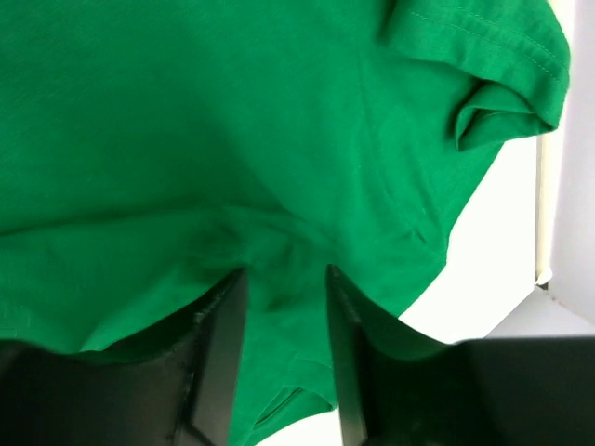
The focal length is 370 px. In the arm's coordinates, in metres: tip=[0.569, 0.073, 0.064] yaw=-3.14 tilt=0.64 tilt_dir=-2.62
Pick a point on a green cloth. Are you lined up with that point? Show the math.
Green cloth: pixel (189, 139)
Going straight down, the gripper lands at: (261, 247)
Gap right in the picture ≈ -0.024 m
Gap up in the picture ≈ 0.054 m
Picture right, in the arm's axes = (cos(yaw), sin(yaw)) = (cos(-3.14), sin(-3.14)) = (-1.000, -0.002)
Picture up, in the arm's axes = (-sin(yaw), cos(yaw)) = (0.002, -1.000)
Move = gap right × picture right + gap up × picture up = -0.024 × (-1.000, -0.002) + 0.054 × (0.002, -1.000) = (0.024, -0.054) m
Target = tip + move = (0.569, 0.073) + (0.024, -0.054) = (0.593, 0.019) m
Distance to move = √(0.024² + (-0.054)²) = 0.059 m
Lined up (within 0.02 m)? 0.059 ≥ 0.02, so no
